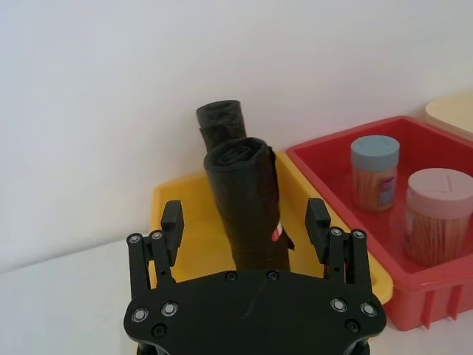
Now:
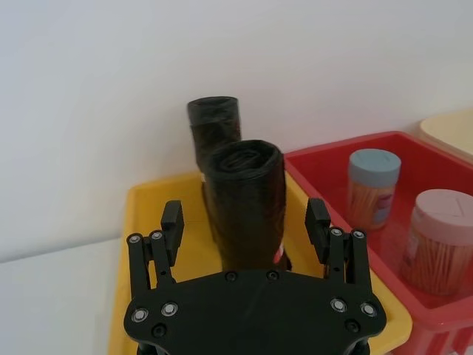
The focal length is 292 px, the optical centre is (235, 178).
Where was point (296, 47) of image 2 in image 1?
[292, 48]
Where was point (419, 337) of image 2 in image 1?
[404, 299]
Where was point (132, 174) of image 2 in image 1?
[155, 175]
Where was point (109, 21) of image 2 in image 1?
[125, 46]
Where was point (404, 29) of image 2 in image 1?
[398, 18]
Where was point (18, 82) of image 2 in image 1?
[57, 105]
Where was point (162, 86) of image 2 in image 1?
[174, 96]
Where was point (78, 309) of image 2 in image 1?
[118, 293]
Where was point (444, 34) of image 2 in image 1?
[441, 17]
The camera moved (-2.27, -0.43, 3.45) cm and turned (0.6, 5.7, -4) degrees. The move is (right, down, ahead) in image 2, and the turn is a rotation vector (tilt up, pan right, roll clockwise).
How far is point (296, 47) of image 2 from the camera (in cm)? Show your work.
Same point in image 1: (292, 48)
Lens distortion: small
Corrected for the turn = (292, 48) rotated by (-0.6, -5.7, 4) degrees = (271, 57)
Disparity in x = 271 - 296 = -25 px
Pixels from centre = 271 - 235 = 36 px
Depth = (focal length * move right - pixels from centre * move ahead) / disparity = (292 * (-2.27) - 36 * 3.45) / (-25) = (-662.84 - 124.2) / (-25) = -787.04 / (-25) = 31.5 cm
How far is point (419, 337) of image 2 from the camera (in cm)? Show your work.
Same point in image 1: (404, 299)
Lens distortion: small
Corrected for the turn = (404, 299) rotated by (-0.6, -5.7, 4) degrees = (360, 307)
Disparity in x = 360 - 419 = -59 px
Pixels from centre = 360 - 235 = 125 px
Depth = (focal length * move right - pixels from centre * move ahead) / disparity = (292 * (-2.27) - 125 * 3.45) / (-59) = (-662.84 - 431.25) / (-59) = -1094.09 / (-59) = 18.5 cm
